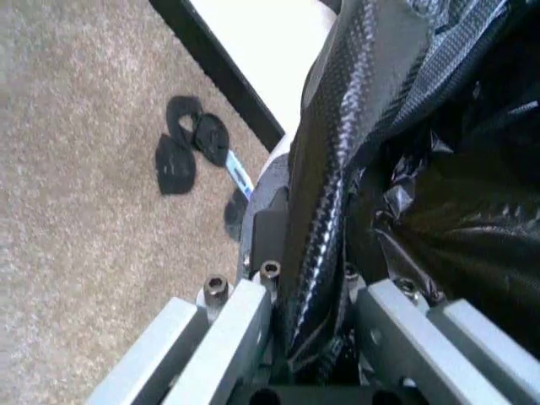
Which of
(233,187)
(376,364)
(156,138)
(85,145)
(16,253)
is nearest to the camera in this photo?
(376,364)

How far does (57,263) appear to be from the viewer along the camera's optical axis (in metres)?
0.271

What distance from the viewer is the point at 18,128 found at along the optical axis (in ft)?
0.842

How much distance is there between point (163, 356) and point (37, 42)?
0.328 metres

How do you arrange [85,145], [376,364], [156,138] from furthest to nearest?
[156,138] → [85,145] → [376,364]

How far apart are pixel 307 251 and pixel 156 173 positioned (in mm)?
317

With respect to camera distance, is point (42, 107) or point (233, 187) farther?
point (233, 187)

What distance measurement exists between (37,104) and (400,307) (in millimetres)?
344

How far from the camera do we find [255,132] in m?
0.491

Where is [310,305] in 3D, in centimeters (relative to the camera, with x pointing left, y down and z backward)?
(-1.4, 2.4, -8.7)

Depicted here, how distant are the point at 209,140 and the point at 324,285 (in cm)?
36.3

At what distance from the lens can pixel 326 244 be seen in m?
0.084

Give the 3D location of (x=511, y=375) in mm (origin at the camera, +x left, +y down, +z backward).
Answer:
(-55, 29, -62)

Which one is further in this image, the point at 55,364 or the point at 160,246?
the point at 160,246

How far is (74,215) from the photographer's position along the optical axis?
28.5 centimetres

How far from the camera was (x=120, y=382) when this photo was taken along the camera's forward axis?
0.062 metres

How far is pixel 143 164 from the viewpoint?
1.125 ft

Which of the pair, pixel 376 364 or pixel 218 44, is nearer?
pixel 376 364

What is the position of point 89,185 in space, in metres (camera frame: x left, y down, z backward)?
(0.197, -0.016, -0.297)

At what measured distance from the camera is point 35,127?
26.5cm

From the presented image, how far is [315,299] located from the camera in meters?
0.087

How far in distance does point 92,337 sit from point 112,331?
0.020 meters
